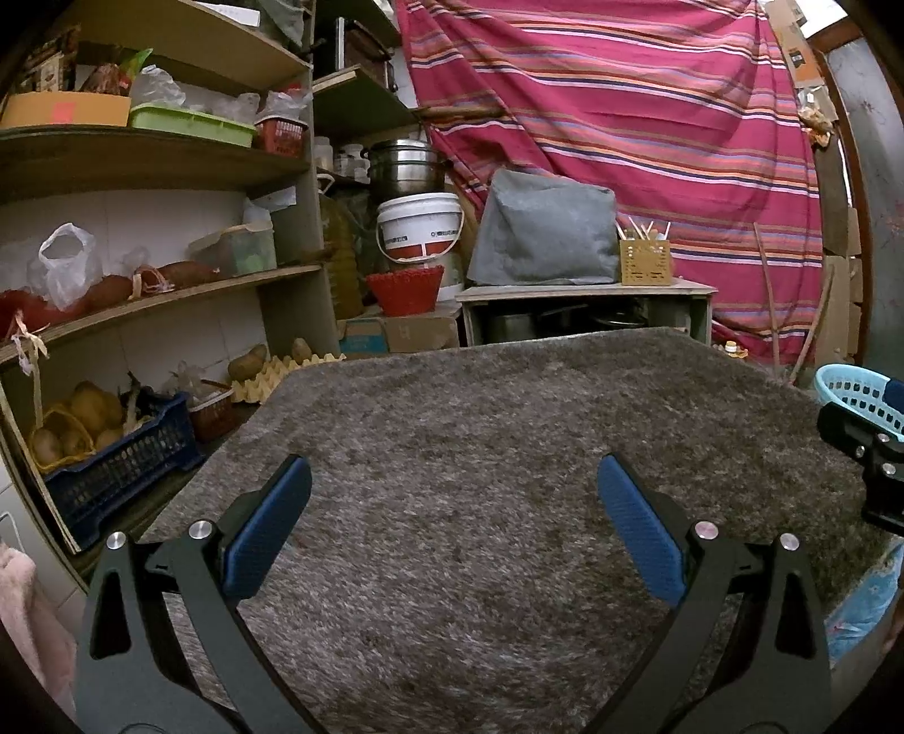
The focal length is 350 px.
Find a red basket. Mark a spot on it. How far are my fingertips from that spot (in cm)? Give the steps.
Where the fingertips would meet: at (451, 451), depth ~ 13.1 cm
Red basket: at (409, 291), depth ~ 96.4 cm
Forward = object depth - fingertip depth = 96.4 - 13.1 = 83.3 cm
Right of the fingertips ~ -11.9 cm
Down from the fingertips ~ -22.7 cm
Distance = sqrt(forward**2 + right**2 + down**2) = sqrt(83.3**2 + (-11.9)**2 + (-22.7)**2) = 87.2 cm
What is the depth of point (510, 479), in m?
0.268
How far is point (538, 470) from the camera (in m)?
0.274
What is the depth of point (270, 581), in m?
0.174
